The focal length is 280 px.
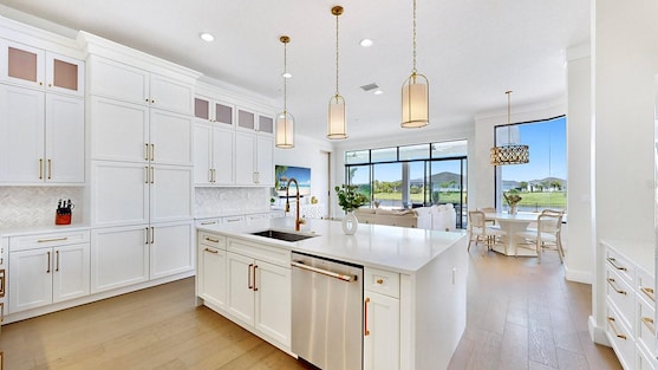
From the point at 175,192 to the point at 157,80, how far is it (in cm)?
147

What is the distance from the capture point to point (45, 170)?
2.76 m

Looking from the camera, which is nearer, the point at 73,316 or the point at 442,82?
the point at 73,316

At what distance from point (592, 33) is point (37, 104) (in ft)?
17.5

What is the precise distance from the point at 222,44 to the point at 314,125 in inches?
177

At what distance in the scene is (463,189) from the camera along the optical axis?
8106 mm

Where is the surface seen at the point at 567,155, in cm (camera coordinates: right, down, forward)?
(334, -42, 412)

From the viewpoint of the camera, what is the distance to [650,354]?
168 cm

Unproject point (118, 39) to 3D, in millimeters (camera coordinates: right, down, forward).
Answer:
(-2533, -1745, 3183)

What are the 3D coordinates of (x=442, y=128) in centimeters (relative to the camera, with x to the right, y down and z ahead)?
(322, -163, 819)

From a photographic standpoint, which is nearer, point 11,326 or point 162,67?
point 11,326

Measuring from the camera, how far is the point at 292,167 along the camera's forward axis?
339 inches

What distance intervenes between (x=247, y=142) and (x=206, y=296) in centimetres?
283

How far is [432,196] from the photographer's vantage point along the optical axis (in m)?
8.62

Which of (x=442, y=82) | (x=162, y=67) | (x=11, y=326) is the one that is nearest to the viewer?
(x=11, y=326)

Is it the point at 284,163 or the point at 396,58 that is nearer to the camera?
the point at 396,58

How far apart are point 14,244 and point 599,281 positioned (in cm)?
528

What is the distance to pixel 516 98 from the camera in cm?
572

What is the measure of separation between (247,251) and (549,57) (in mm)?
4627

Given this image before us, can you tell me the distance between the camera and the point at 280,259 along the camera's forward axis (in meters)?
2.11

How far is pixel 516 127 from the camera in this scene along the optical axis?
21.8ft

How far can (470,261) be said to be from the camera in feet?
16.3

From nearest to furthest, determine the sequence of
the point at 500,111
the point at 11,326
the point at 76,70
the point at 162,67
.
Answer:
the point at 11,326 → the point at 76,70 → the point at 162,67 → the point at 500,111
